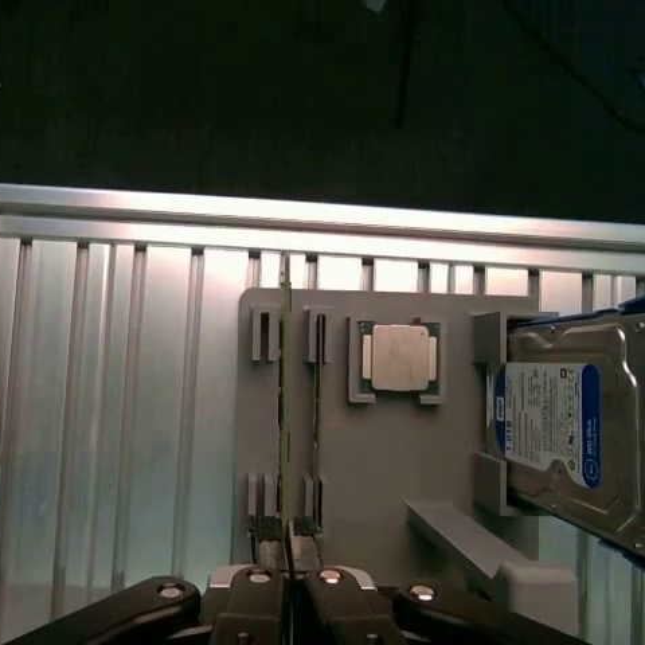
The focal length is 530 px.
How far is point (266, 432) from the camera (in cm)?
35.2
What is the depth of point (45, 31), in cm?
124.9
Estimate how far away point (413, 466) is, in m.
0.354
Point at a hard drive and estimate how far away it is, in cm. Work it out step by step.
Location: (589, 429)
Edges: (586, 530), (589, 318)
Size in the image = √((589 − 586)² + (530 − 318)²) = 212 px
Actual size ≈ 10.1 cm
Distance = focal length × actual size ÷ size in the image = 530 × 10.1 ÷ 212 = 25.2 cm
